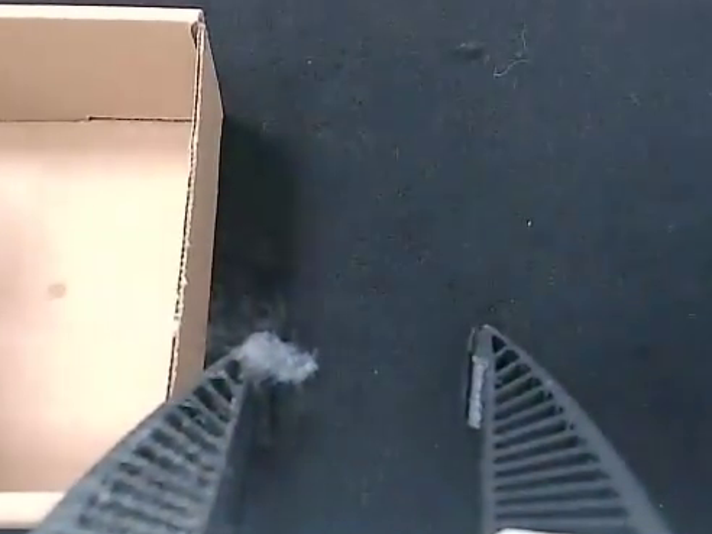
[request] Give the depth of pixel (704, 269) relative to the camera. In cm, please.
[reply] Close to 23.0 cm.
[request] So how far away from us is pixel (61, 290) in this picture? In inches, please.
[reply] Looks like 8.7 in.
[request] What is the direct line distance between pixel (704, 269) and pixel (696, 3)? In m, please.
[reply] Just about 0.122 m.
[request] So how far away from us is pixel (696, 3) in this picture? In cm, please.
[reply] Close to 27.7 cm.
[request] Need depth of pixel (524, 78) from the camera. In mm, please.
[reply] Depth: 261 mm.
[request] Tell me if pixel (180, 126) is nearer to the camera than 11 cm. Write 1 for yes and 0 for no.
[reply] 0
